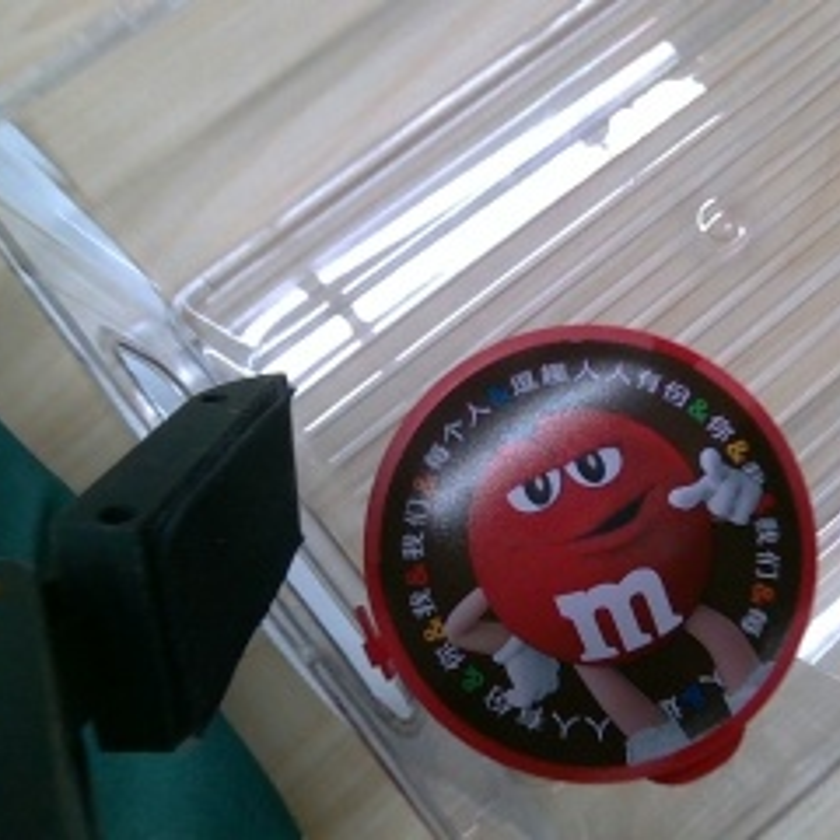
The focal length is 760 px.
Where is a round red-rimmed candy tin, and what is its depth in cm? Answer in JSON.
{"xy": [589, 526], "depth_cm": 9.2}
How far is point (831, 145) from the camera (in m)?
0.21
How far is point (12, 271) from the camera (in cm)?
19.9
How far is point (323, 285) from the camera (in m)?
0.20
